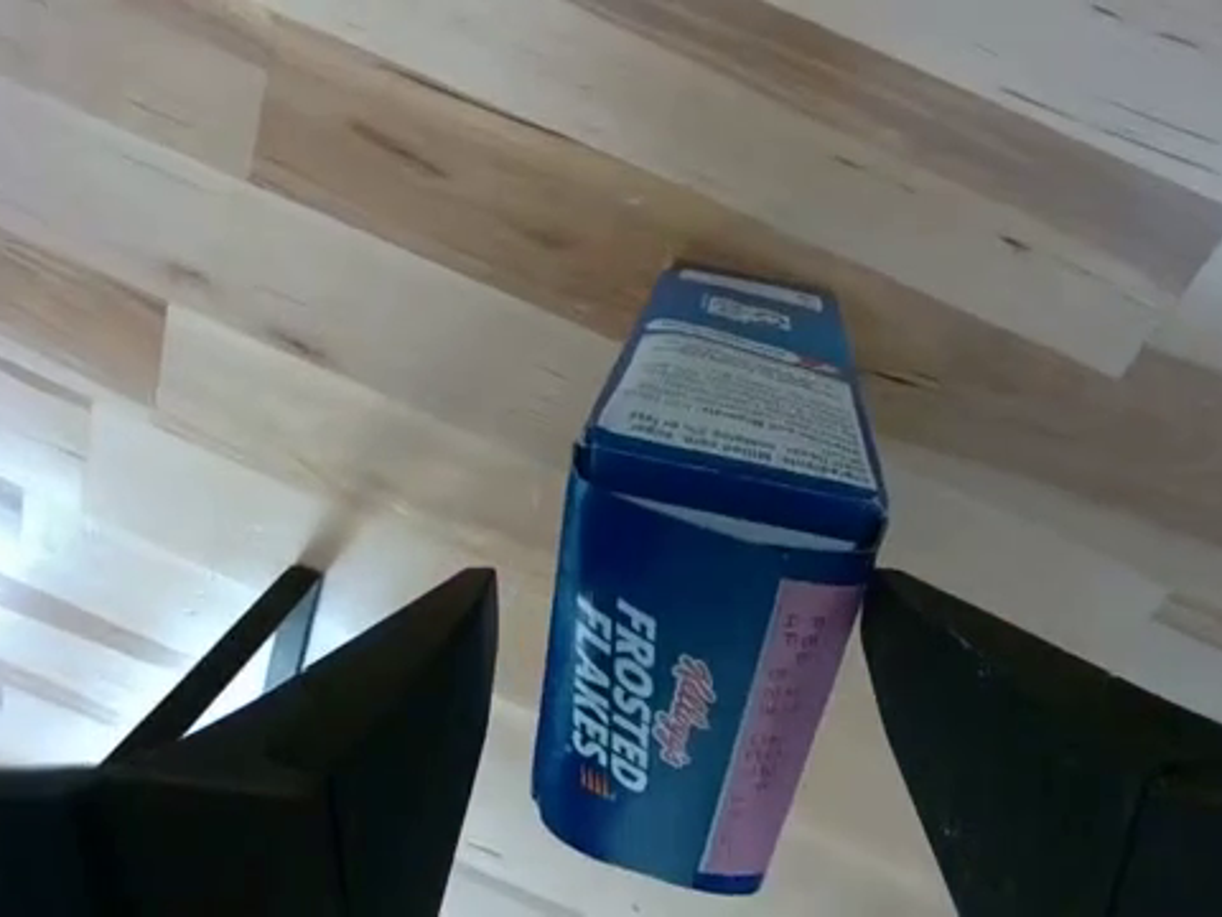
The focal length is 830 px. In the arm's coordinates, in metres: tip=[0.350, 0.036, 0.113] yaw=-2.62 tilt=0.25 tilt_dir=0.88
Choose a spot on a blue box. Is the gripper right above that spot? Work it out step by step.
Blue box: at (726, 500)
Where the gripper would land: (692, 609)
Offset right in the picture ≈ 0.004 m
Offset up in the picture ≈ 0.016 m
Picture right, in the arm's axes = (cos(yaw), sin(yaw)) = (cos(-2.62), sin(-2.62)) = (-0.867, -0.498)
Picture up, in the arm's axes = (-sin(yaw), cos(yaw)) = (0.498, -0.867)
Move = offset right × picture right + offset up × picture up = 0.004 × (-0.867, -0.498) + 0.016 × (0.498, -0.867) = (0.004, -0.016) m
New position = tip + move = (0.350, 0.036) + (0.004, -0.016) = (0.354, 0.020) m
Length of the move = √(0.004² + (-0.016)²) = 0.016 m
Lined up (within 0.02 m)? 0.016 < 0.02, so yes
